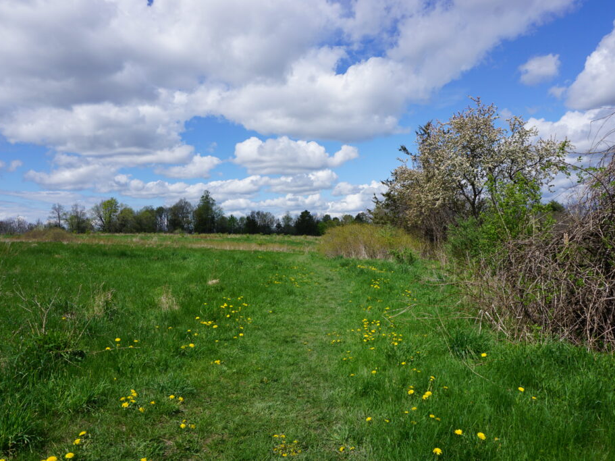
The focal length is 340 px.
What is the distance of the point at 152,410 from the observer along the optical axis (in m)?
3.97

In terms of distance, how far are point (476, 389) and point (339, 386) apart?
5.61ft

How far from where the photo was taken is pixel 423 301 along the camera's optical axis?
9.15 metres

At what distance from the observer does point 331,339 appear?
22.3 ft

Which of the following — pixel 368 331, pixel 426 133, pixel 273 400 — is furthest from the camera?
pixel 426 133

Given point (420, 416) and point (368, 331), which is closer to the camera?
point (420, 416)

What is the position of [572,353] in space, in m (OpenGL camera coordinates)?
(3.61, -1.68, -4.66)

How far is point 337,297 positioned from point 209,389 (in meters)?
6.35

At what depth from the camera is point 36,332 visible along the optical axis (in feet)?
17.2

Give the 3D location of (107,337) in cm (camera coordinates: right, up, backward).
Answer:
(-335, -180, -576)

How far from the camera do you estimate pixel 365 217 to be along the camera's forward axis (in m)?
32.9

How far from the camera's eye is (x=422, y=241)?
22.7 metres

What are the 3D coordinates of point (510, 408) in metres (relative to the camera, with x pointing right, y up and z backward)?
(2.17, -1.90, -3.65)

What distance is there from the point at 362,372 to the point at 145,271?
11139mm

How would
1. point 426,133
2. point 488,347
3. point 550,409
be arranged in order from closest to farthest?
point 550,409 → point 488,347 → point 426,133

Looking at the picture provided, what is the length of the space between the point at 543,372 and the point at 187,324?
6.18 meters

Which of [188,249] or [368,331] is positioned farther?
[188,249]

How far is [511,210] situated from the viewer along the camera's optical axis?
33.2 ft

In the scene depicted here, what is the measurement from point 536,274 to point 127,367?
665cm

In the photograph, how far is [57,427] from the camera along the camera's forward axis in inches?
139

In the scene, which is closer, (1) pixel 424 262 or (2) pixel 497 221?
(2) pixel 497 221

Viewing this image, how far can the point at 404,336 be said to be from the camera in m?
6.37

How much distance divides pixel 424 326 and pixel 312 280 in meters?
6.63
